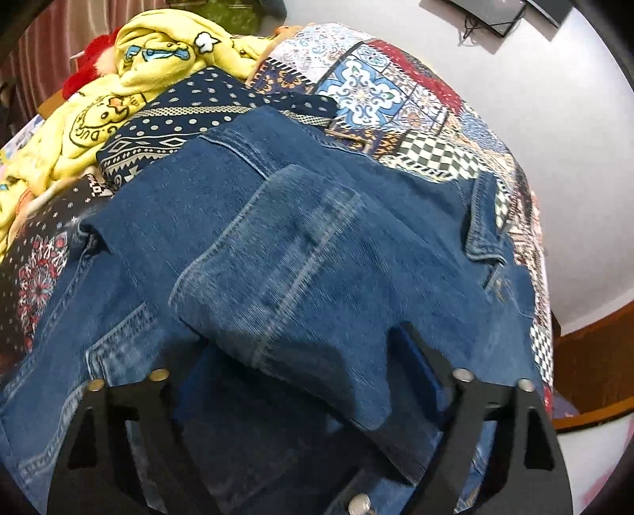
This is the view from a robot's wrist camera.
Prompt: Along the viewing direction, how far away is the patchwork cover seen at (376, 90)?
Response: Approximately 33.4 centimetres.

Prompt: Estimate depth: the spot at (218, 254).
Response: Approximately 11.2 centimetres.

Prompt: Which has the larger depth value, the spot at (180, 330) or the spot at (467, 247)?
Response: The spot at (467, 247).

Prompt: What's the distance from my viewpoint to the spot at (281, 354)?
Response: Approximately 10.0 centimetres.

Prompt: Work out how far the spot at (482, 202) is from the camera's viewpoint.
Response: Approximately 18.1 centimetres.

Prompt: what is distance of the spot at (489, 111) to the camera
Response: Approximately 75.7 centimetres.

Prompt: What distance is the spot at (262, 401) from the camera at?
Response: Approximately 9.5 centimetres.

